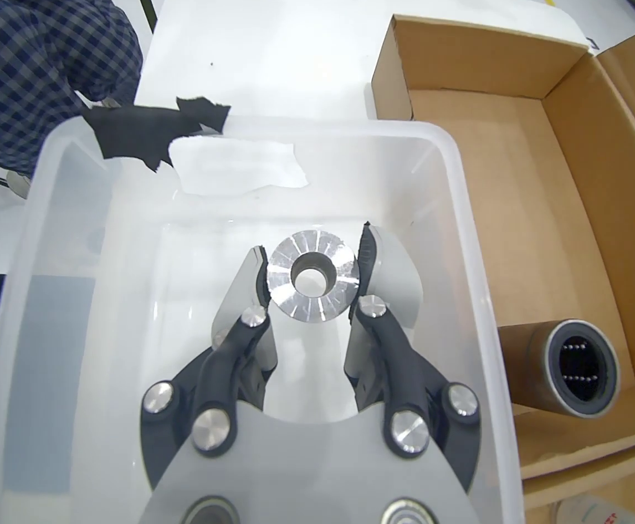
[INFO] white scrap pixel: (237, 169)
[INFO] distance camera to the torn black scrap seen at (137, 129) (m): 0.121
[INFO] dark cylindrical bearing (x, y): (580, 363)
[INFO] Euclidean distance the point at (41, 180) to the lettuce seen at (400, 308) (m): Not visible
